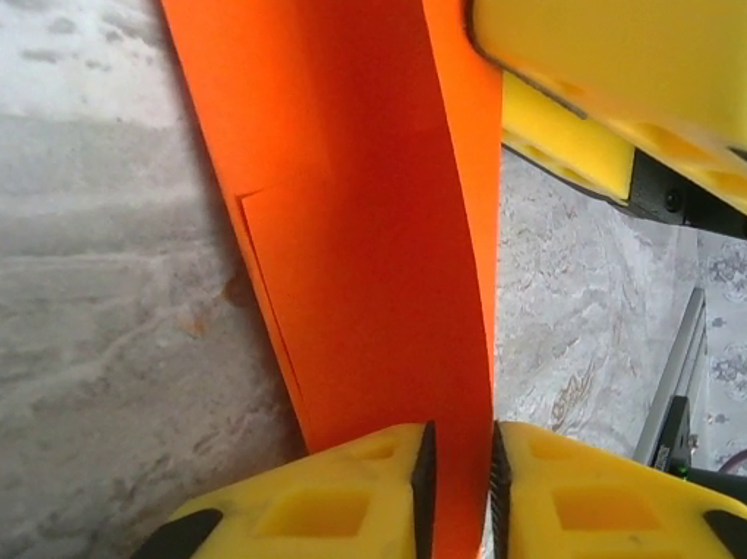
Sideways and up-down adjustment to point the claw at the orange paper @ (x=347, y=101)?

1.5 cm left / 5.6 cm up

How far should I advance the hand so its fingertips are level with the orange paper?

0.6 cm

